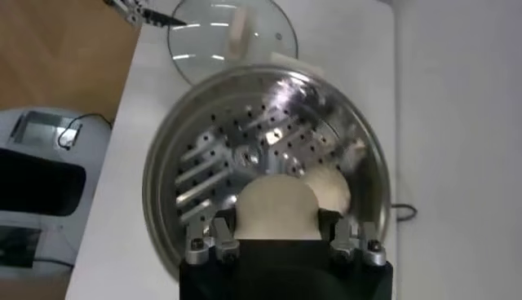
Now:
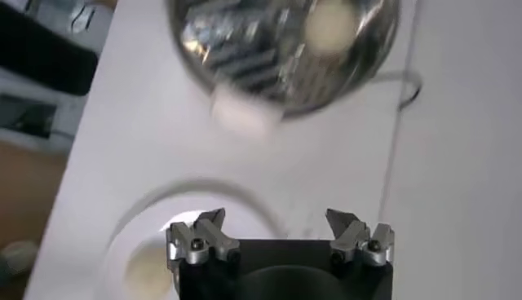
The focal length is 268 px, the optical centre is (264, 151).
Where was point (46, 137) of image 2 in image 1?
[29, 266]
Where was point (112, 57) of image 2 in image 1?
[99, 224]
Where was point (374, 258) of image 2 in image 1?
on the gripper
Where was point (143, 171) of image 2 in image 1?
out of view
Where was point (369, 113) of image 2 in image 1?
hidden
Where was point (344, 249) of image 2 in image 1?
on the gripper
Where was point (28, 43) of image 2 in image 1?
[12, 181]
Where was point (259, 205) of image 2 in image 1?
out of view
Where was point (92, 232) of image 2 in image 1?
out of view
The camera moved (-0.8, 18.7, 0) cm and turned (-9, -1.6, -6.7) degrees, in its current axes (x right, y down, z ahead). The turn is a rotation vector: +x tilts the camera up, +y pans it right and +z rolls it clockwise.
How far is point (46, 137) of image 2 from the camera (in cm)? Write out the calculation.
Same point in image 1: (29, 266)
Lens distortion: small
With the camera's turn undone = (29, 266) rotated by (9, 1.6, 6.7) degrees = (43, 192)
Disparity in y = 192 - 137 = 55 px
Pixels from centre = 192 - 151 = 41 px
Depth = (focal length × move down - pixels from centre × move ahead) / disparity = (268 × 18.7 - 41 × 0) / 55 = (5011.6 - 0) / 55 = 5011.6 / 55 = 91.1 cm
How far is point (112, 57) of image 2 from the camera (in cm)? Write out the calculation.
Same point in image 1: (99, 224)
Lens distortion: small
With the camera's turn undone = (99, 224) rotated by (9, 1.6, 6.7) degrees = (108, 161)
Disparity in y = 161 - 57 = 104 px
Pixels from centre = 161 - 151 = 10 px
Depth = (focal length × move down - pixels from centre × move ahead) / disparity = (268 × 18.7 - 10 × 0) / 104 = (5011.6 - 0) / 104 = 5011.6 / 104 = 48.2 cm
